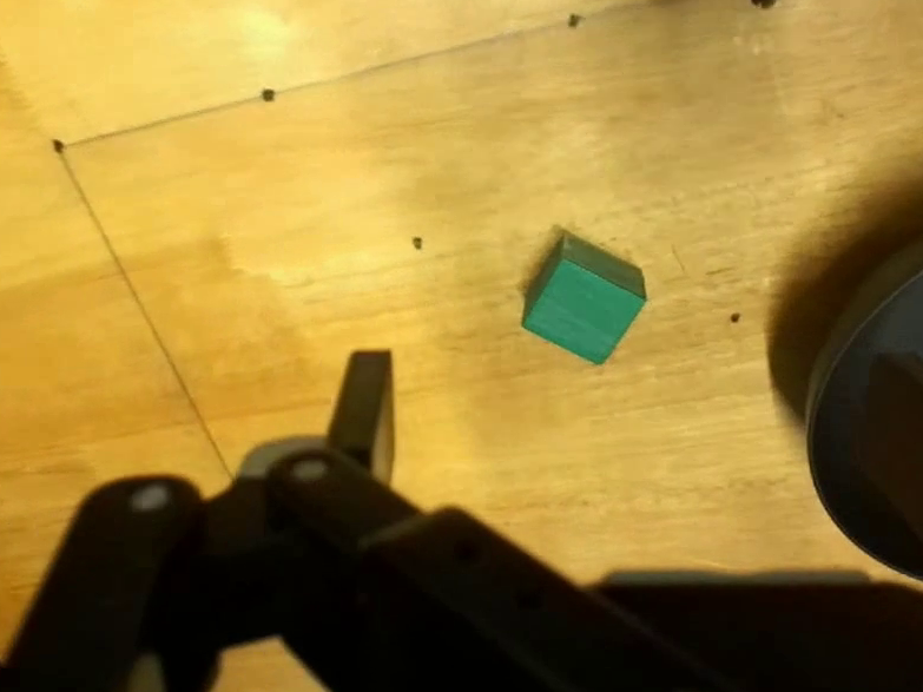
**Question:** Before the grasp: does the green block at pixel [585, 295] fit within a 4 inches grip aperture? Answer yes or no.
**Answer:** Yes.

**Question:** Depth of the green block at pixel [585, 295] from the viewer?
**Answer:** About 38.7 centimeters.

